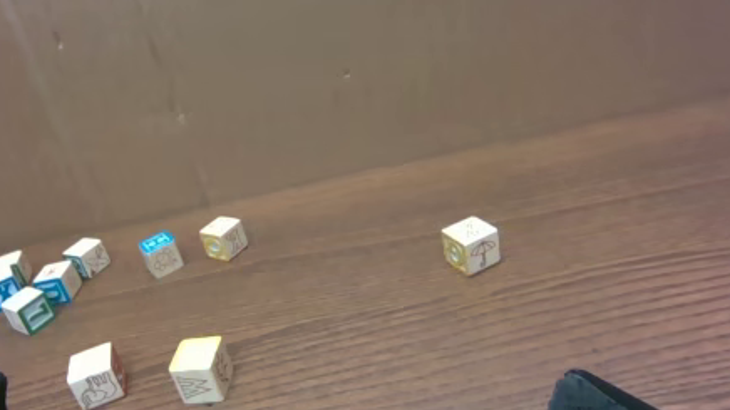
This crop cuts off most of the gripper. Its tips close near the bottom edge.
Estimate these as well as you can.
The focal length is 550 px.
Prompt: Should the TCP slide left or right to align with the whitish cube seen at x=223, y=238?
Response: left

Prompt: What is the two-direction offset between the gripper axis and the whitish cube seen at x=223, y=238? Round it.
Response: Shift 0.07m left and 0.18m down.

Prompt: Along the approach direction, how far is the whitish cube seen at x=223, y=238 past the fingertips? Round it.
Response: 0.38m from the fingertips.

